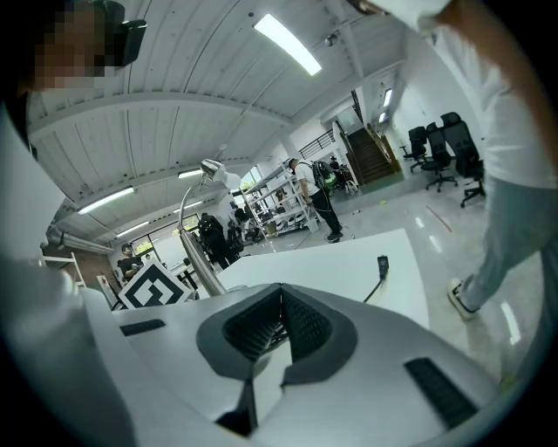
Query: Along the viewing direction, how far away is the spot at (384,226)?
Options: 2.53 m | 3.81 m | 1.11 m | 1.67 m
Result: 1.67 m
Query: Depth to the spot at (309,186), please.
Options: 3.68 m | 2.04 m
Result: 2.04 m
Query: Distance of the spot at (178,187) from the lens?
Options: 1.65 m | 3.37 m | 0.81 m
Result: 3.37 m
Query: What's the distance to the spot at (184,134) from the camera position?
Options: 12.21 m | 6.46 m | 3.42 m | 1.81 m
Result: 1.81 m
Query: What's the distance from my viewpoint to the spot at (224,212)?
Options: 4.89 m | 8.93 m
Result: 4.89 m
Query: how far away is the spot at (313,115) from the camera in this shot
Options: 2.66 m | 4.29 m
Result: 2.66 m
